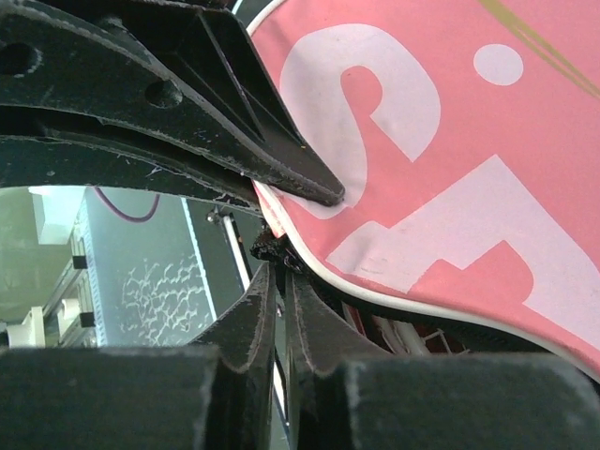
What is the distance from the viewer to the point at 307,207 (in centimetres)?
14.7

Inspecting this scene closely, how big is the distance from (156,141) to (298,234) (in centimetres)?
5.2

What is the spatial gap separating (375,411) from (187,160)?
10.5cm

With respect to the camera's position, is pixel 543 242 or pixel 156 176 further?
pixel 543 242

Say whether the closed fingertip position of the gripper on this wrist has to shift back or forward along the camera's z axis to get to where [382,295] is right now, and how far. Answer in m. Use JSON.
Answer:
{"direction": "back", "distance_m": 0.024}

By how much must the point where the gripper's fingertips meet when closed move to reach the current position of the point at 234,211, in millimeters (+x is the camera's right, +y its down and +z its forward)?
(-69, -33, 321)

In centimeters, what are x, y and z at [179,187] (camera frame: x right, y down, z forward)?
(-3.9, -1.2, 12.8)

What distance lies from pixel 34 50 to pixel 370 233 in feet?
0.363

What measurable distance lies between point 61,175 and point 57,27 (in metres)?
0.046

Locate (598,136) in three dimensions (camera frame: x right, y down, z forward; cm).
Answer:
(12.2, -3.6, 16.9)

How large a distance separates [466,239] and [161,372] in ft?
0.466

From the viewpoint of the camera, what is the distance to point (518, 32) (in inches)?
7.33

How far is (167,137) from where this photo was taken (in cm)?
11.0

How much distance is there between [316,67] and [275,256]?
0.320 ft

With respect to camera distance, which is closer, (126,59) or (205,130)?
(126,59)

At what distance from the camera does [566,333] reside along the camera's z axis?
0.472 ft

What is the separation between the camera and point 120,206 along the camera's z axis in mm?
694

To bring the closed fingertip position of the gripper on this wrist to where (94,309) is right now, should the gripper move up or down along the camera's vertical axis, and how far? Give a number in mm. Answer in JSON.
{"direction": "down", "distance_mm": 146}

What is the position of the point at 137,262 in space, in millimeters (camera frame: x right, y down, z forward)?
(-259, 60, 632)

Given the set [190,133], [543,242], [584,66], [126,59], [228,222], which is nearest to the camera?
[126,59]

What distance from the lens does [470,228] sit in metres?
0.156

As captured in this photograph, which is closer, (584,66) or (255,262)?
(584,66)

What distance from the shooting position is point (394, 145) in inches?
6.71

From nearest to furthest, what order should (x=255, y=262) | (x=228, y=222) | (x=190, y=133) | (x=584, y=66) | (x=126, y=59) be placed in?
(x=126, y=59), (x=190, y=133), (x=584, y=66), (x=255, y=262), (x=228, y=222)

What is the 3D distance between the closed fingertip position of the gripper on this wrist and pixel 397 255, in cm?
4.2

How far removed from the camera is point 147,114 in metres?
0.101

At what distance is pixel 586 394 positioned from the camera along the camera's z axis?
0.034m
